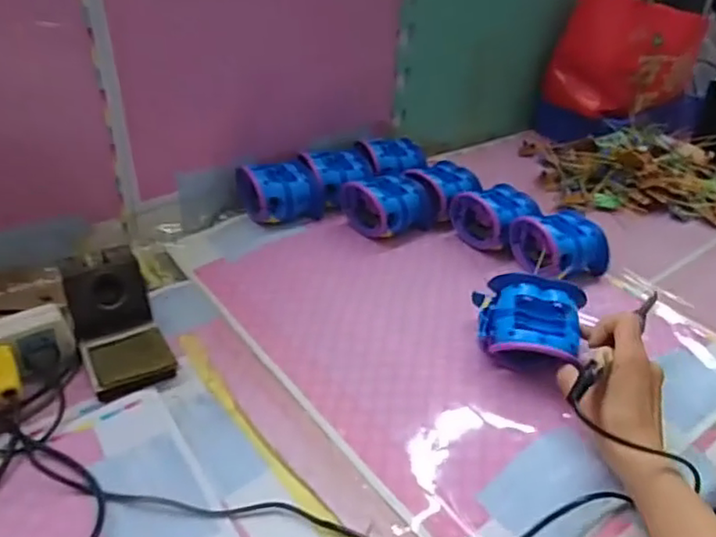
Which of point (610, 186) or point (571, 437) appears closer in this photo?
point (571, 437)

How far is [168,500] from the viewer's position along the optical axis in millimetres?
472

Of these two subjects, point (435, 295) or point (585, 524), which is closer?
point (585, 524)

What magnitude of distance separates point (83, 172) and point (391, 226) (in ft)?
1.143

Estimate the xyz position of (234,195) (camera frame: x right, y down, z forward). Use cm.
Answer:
(-15.9, -9.4, 80.2)

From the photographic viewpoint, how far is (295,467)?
0.504 m

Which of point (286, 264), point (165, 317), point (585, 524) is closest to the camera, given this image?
point (585, 524)

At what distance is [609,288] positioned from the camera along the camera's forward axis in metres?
0.709

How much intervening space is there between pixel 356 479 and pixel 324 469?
27 millimetres

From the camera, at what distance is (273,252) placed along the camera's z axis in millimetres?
758

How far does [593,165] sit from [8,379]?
0.799 metres

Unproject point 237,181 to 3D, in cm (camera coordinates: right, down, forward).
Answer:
(-15.4, -11.1, 79.4)

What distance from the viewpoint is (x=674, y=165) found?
2.941 feet

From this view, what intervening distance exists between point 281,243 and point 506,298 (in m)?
0.310

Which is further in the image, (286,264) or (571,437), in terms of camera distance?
(286,264)

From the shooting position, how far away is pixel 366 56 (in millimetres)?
861

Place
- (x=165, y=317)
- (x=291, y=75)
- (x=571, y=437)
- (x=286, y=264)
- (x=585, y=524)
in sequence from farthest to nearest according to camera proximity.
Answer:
(x=291, y=75) > (x=286, y=264) > (x=165, y=317) > (x=571, y=437) > (x=585, y=524)

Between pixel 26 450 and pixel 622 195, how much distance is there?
0.784 m

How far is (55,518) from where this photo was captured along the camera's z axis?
46.4 cm

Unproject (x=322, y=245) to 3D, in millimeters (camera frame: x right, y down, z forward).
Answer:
(-44, -28, 765)

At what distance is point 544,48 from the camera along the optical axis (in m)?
1.063

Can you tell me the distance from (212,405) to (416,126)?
55.5 cm

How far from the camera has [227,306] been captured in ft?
2.203
